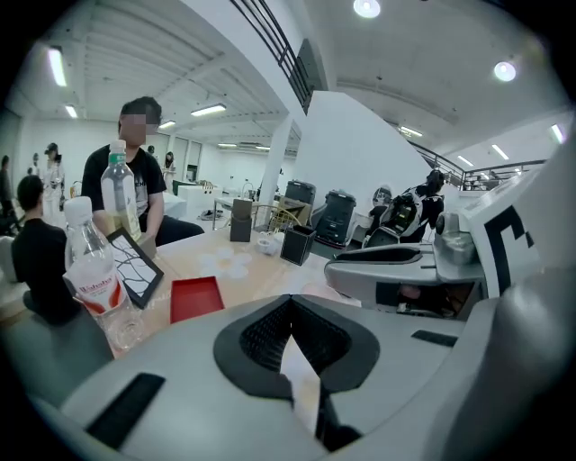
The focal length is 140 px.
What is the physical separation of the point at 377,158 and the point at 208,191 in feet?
15.176

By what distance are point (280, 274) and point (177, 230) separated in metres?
0.659

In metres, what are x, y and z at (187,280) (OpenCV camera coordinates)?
(-0.233, 0.118, 0.259)

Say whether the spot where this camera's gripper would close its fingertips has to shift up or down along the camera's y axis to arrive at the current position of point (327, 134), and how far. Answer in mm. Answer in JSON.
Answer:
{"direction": "up", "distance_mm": 2238}

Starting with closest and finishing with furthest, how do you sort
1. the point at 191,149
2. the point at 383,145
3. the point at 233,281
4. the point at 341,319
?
the point at 341,319
the point at 233,281
the point at 383,145
the point at 191,149

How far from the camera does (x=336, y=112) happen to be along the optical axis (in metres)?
2.525

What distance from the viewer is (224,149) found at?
4722mm

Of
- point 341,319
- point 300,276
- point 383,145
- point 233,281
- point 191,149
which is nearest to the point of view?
point 341,319

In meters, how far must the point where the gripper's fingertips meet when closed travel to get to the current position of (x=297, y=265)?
0.365

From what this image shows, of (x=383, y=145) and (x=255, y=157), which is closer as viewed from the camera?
(x=383, y=145)

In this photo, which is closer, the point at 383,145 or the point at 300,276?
the point at 300,276

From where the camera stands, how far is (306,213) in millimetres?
2312

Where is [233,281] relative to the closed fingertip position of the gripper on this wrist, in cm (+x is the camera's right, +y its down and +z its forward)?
(-15.1, 8.1, 21.3)

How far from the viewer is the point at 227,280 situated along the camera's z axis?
0.318 metres

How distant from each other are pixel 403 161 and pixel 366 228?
1.869 meters

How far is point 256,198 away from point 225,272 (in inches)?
89.12

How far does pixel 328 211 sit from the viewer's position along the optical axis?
247.4cm

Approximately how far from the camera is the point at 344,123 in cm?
253.4

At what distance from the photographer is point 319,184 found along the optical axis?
114.64 inches

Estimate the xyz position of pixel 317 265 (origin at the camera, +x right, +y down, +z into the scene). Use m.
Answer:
(0.106, 0.135, 0.493)

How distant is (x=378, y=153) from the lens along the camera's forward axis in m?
2.494

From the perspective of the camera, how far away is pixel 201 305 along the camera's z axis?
0.739 feet

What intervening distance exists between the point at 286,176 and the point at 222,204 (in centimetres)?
304.0

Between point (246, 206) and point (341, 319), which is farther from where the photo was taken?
point (246, 206)

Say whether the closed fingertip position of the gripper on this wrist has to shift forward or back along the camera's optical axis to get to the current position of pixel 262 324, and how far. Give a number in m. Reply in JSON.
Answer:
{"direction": "back", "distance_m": 0.040}

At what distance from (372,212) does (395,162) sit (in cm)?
142.5

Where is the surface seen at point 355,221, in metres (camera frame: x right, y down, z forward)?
(1.424, -0.157, 2.714)
